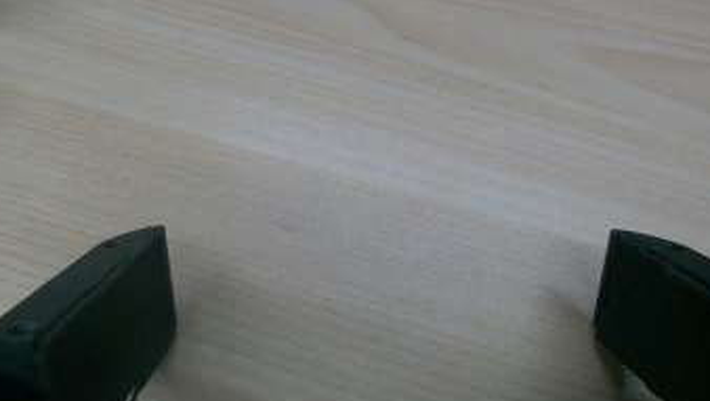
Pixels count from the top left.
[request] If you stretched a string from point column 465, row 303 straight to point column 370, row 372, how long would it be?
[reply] roughly 26 mm
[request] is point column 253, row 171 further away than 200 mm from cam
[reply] no
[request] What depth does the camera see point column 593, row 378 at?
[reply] roughly 95 mm
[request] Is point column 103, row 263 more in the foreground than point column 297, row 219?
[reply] yes
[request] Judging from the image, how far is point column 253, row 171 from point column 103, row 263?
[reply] roughly 53 mm
